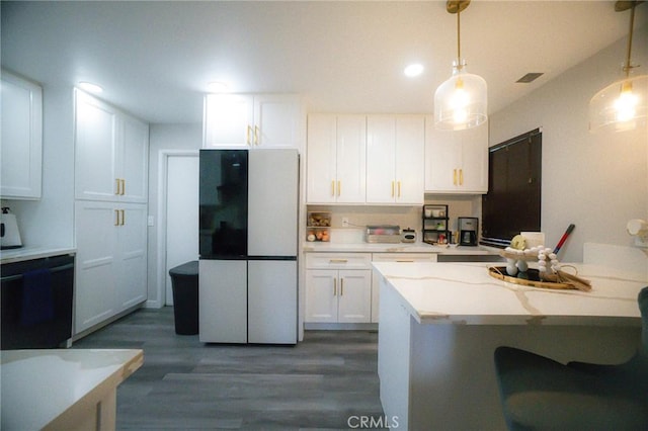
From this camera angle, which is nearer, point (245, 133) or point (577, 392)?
point (577, 392)

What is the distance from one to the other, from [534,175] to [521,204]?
306 millimetres

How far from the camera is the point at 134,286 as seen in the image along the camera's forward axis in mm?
2994

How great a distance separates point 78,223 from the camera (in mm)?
2350

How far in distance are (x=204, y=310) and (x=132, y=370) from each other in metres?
1.94

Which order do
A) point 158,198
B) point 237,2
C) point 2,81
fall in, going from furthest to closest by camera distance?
point 158,198 > point 2,81 > point 237,2

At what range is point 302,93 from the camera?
2420mm

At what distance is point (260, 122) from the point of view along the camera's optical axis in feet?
8.09

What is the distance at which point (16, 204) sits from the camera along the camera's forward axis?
229 centimetres

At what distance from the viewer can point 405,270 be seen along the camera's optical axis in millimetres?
1456

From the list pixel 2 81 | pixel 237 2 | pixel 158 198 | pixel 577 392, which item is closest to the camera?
pixel 577 392

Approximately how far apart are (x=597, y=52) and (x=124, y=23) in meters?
3.21

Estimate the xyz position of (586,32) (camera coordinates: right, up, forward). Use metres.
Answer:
(1.68, 1.17, 1.58)

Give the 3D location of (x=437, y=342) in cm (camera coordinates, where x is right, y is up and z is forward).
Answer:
(49, -55, 107)

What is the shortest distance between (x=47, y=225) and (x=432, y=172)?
13.0 ft

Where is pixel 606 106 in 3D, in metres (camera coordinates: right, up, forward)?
(1.45, 0.56, 1.26)

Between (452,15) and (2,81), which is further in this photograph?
(2,81)

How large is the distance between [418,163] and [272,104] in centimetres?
176

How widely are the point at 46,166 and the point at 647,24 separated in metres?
4.65

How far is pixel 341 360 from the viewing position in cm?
212

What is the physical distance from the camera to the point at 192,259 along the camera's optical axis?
3.32 m

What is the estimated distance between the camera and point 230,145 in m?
2.47

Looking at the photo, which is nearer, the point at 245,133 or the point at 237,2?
the point at 237,2
